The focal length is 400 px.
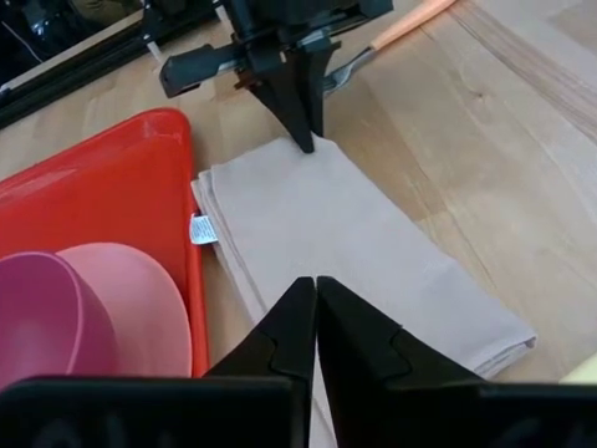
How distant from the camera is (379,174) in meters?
0.298

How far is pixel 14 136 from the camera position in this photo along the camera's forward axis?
0.563 m

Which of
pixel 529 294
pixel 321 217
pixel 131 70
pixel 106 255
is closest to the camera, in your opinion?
pixel 529 294

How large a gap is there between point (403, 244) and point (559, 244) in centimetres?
8.1

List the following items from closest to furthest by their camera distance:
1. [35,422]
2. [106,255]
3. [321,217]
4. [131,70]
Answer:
[35,422]
[321,217]
[106,255]
[131,70]

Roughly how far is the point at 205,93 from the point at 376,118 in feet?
0.695

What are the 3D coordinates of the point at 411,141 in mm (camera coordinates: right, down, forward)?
(83, -62, 308)

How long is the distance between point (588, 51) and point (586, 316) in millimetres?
206

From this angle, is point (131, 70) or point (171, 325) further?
point (131, 70)

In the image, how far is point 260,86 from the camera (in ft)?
0.999

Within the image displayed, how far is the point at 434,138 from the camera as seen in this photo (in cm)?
30.3

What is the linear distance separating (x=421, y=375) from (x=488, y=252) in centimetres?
20.2

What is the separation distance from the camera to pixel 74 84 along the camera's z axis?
1.898 ft

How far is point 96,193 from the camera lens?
40.1 cm

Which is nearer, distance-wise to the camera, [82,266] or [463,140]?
[463,140]

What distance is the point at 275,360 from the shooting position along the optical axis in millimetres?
63

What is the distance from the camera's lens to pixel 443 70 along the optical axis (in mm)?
343

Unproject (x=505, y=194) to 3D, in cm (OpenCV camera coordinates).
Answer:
(12.6, -1.8, 25.8)

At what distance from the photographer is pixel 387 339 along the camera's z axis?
0.234ft

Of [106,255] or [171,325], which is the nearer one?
[171,325]

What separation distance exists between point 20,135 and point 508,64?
618mm

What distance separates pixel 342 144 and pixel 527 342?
0.639ft

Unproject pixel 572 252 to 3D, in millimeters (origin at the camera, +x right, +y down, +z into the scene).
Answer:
(145, 15, 225)
